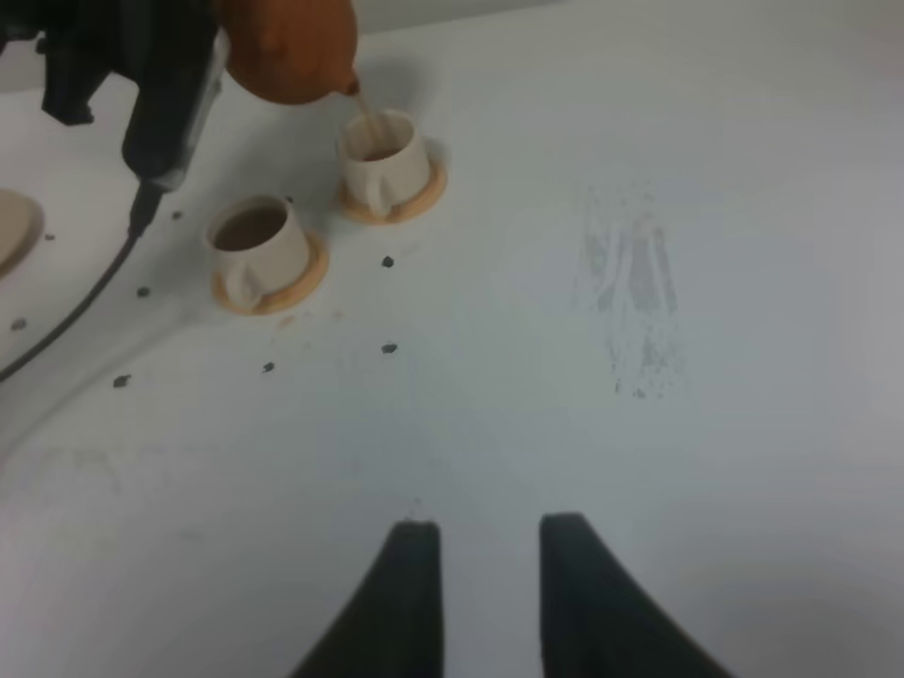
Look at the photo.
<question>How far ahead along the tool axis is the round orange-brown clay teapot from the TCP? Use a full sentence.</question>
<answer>The approach-axis offset between the TCP and the round orange-brown clay teapot is 0.321m.</answer>
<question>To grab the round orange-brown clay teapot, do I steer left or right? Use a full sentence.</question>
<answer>The round orange-brown clay teapot lies to the gripper's left.</answer>
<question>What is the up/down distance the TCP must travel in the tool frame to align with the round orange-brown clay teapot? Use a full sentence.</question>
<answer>Looking through the wrist camera, the vertical separation between the gripper's forward line and the round orange-brown clay teapot is 0.041m up.</answer>
